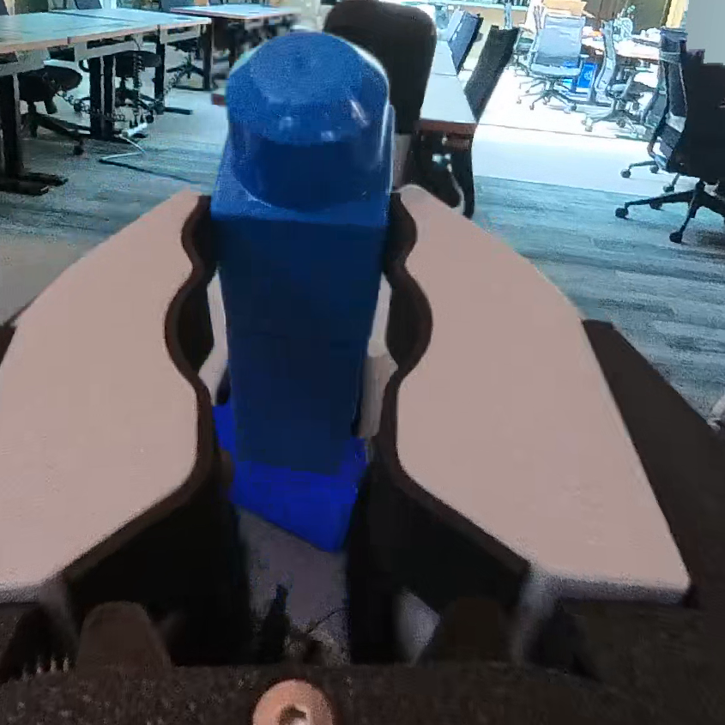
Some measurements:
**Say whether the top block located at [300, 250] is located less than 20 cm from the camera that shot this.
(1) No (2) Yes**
(2) Yes

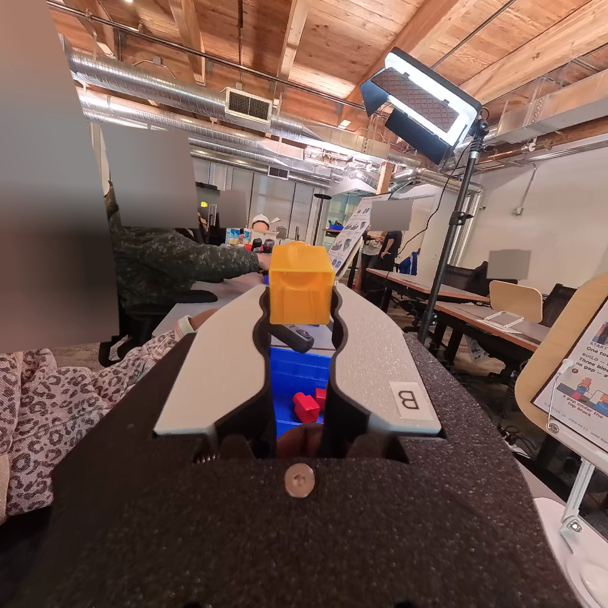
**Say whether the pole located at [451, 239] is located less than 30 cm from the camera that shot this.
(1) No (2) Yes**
(1) No

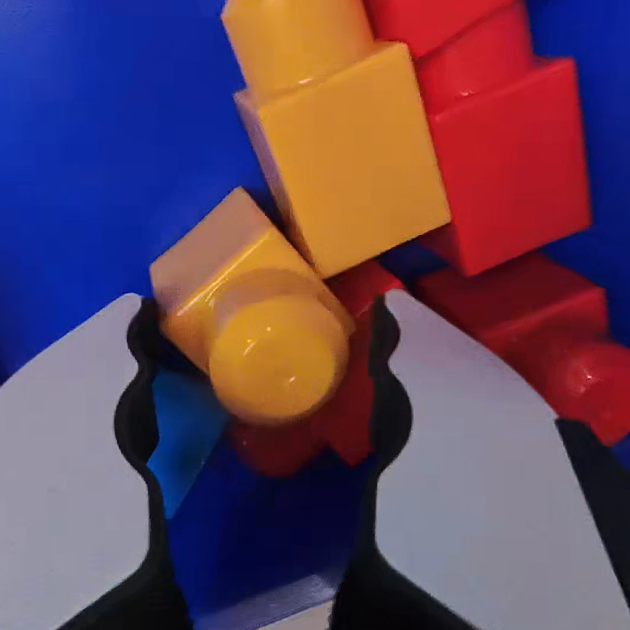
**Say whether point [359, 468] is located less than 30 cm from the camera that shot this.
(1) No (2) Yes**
(2) Yes

